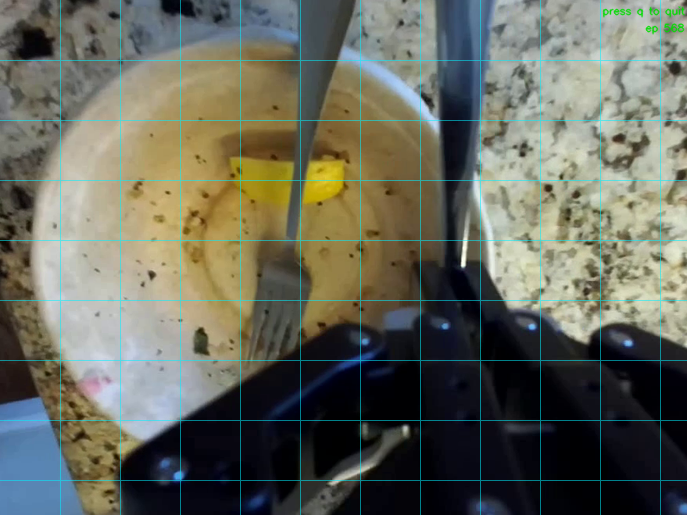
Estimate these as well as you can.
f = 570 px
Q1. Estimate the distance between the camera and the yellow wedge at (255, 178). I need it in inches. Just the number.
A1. 11.0

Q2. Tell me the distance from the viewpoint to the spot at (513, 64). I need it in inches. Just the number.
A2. 11.0

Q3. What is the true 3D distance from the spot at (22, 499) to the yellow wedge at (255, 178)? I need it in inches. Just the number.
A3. 39.7

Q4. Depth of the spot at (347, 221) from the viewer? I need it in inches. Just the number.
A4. 11.7

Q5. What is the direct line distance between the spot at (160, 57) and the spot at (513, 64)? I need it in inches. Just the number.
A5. 6.5

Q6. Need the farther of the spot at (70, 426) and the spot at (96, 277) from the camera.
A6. spot at (70, 426)

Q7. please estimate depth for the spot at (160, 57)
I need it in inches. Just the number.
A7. 9.1

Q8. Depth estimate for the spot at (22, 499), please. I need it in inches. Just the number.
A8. 39.8

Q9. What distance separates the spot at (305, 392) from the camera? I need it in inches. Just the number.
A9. 4.1

